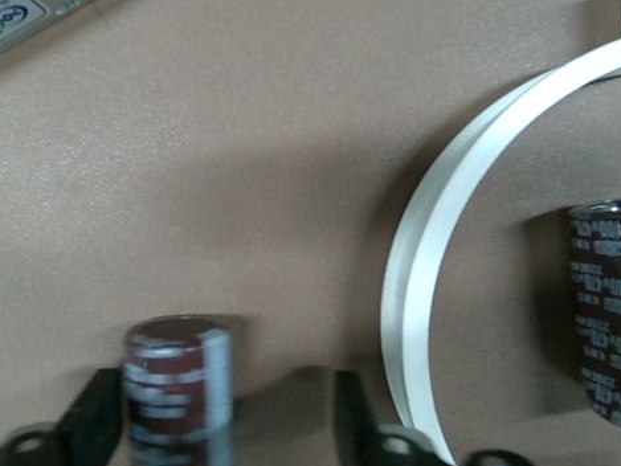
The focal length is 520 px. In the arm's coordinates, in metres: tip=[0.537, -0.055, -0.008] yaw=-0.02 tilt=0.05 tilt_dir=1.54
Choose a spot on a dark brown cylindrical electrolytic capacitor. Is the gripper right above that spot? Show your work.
Dark brown cylindrical electrolytic capacitor: at (179, 389)
Spot straight below the gripper: (226, 410)
Error right in the image ≈ -0.009 m
Error up in the image ≈ 0.018 m
Image right, in the arm's axes = (cos(yaw), sin(yaw)) = (cos(-0.02), sin(-0.02)) = (1.000, -0.020)
Image up, in the arm's axes = (-sin(yaw), cos(yaw)) = (0.020, 1.000)
Move = error right × image right + error up × image up = -0.009 × (1.000, -0.020) + 0.018 × (0.020, 1.000) = (-0.009, 0.018) m
Target = tip + move = (0.537, -0.055) + (-0.009, 0.018) = (0.528, -0.037) m
Distance to move = √((-0.009)² + 0.018²) = 0.02012 m
Lined up (within 0.02 m)? 0.02012 ≥ 0.02, so no
